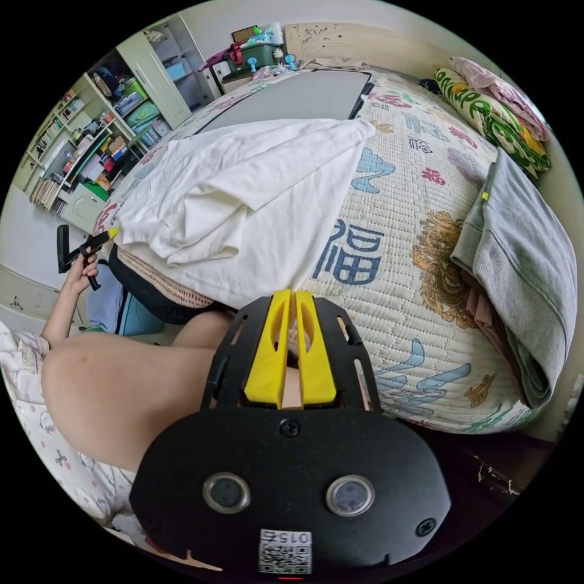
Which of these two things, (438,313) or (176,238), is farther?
(176,238)

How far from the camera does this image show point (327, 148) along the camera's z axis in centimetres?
40.3

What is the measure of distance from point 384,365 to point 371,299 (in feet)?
0.474

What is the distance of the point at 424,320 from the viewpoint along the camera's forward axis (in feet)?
0.982

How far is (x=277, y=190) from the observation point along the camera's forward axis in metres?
0.393

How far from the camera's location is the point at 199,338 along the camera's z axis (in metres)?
0.327

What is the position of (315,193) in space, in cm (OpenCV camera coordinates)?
(6.6, -25.5, 37.6)

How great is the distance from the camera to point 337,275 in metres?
0.357

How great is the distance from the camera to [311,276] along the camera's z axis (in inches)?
14.29

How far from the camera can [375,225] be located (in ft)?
1.208

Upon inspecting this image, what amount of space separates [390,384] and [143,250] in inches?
33.52

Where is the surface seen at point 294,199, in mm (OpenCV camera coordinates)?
(15, -237, 380)

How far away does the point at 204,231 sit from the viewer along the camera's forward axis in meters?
0.411

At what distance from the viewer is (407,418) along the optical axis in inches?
13.35

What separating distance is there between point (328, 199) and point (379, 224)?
138 mm

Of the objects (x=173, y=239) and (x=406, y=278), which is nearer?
(x=406, y=278)

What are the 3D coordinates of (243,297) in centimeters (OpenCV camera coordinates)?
(-9.5, -0.1, 35.6)

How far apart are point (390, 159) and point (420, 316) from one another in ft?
1.704

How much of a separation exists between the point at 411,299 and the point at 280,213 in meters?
0.353

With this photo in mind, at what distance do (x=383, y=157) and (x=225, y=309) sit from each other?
69.3cm
